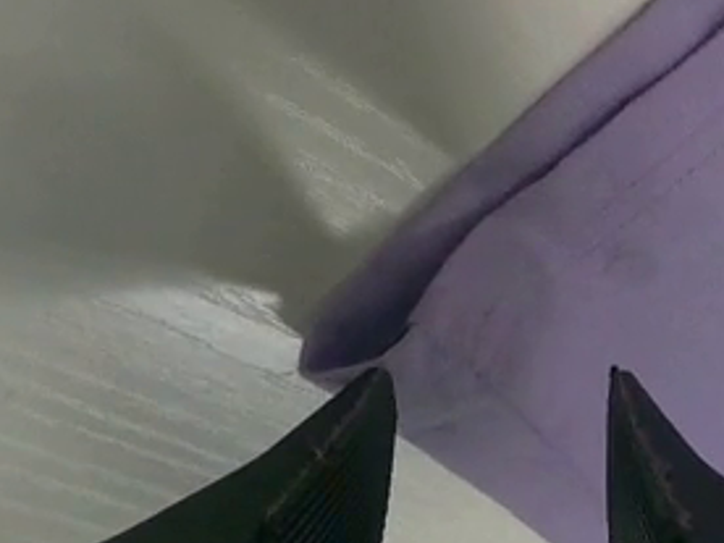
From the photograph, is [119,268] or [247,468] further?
[119,268]

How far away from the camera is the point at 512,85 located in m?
0.144

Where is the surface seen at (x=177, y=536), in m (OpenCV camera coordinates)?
(-0.015, 0.023, 0.091)

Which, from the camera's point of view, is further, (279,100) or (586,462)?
(586,462)

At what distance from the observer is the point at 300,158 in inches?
5.58

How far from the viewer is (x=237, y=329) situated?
155 mm

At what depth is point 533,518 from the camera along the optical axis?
20.4 cm

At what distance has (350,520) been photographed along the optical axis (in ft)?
0.384

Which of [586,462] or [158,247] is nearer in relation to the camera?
[158,247]

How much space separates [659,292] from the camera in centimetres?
17.3

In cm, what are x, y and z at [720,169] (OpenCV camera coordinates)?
(5.8, -1.7, 16.2)

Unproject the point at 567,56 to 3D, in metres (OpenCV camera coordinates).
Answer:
(0.029, -0.031, 0.144)

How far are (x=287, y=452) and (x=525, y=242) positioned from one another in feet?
0.201

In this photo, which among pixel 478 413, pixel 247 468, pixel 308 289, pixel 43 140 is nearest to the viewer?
pixel 247 468

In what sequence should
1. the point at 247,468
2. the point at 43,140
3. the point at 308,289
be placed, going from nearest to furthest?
the point at 247,468 < the point at 43,140 < the point at 308,289

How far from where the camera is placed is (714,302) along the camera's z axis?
0.180 metres

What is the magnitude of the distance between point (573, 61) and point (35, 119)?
0.071m

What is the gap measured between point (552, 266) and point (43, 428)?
0.079m

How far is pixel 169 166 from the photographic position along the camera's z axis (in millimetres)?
137

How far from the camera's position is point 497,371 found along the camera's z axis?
0.173 m

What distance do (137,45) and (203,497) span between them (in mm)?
55

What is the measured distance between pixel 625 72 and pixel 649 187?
0.021m

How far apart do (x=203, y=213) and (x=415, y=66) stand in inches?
1.35
